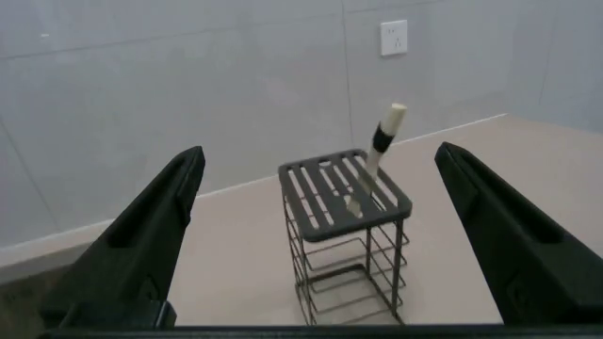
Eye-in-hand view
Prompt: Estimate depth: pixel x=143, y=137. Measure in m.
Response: 0.708 m

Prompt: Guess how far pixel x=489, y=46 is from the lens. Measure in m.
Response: 1.007 m

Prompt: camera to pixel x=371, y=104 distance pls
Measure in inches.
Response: 35.9 in

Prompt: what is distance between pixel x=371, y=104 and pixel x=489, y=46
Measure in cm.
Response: 47.7 cm

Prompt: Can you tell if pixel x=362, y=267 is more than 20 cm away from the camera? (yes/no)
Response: yes

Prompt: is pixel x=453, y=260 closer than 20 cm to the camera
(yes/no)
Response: no

